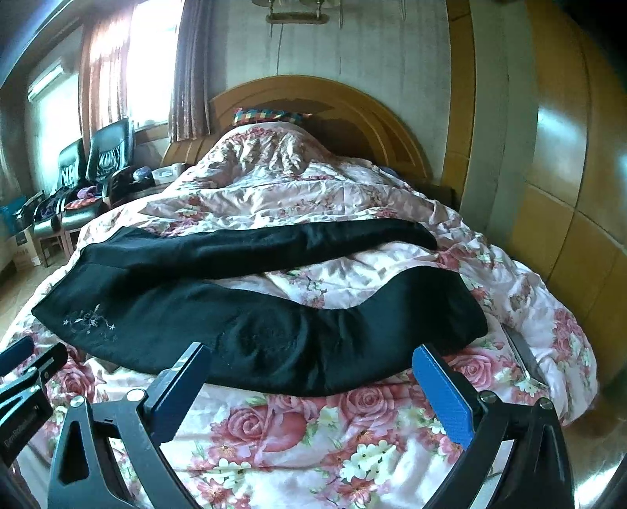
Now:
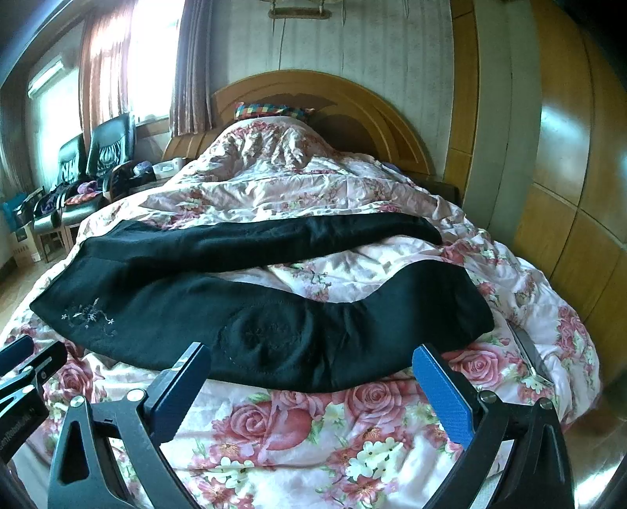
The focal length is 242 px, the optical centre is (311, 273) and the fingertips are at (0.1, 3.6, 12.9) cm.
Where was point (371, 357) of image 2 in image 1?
[364, 361]
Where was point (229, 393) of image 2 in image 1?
[226, 396]
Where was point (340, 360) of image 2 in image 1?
[334, 365]
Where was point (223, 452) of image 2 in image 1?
[221, 454]
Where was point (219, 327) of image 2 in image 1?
[216, 333]
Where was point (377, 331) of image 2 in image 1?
[370, 336]
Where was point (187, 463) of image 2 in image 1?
[187, 464]
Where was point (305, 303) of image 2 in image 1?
[301, 309]
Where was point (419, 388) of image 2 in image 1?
[412, 391]
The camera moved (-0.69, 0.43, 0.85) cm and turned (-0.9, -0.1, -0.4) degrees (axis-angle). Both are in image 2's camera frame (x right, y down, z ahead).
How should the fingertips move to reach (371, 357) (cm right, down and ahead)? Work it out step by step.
In image 1: (364, 361)
Lens distortion: small
Without the rotation = (364, 361) rotated by (0.9, 0.1, 0.4) degrees = (364, 357)
Parallax in x = 364 - 371 = -7 px, too small to triangulate
Depth by eye ≈ 26.9 cm
Right of the camera ≈ 7.1 cm
Down from the camera ≈ 9.9 cm
From the fingertips = (right, down, depth) - fingertips = (7.1, 9.9, 26.9) - (0.1, 3.6, 12.9) = (7.0, 6.3, 14.0) cm
Between the fingers? no
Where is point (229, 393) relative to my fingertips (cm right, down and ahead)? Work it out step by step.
In image 1: (226, 396)
Lens distortion: too large to triangulate
Depth by eye ≈ 24.0 cm
Right of the camera ≈ -9.3 cm
Down from the camera ≈ 13.6 cm
From the fingertips = (right, down, depth) - fingertips = (-9.3, 13.6, 24.0) - (0.1, 3.6, 12.9) = (-9.4, 10.0, 11.1) cm
Between the fingers? no
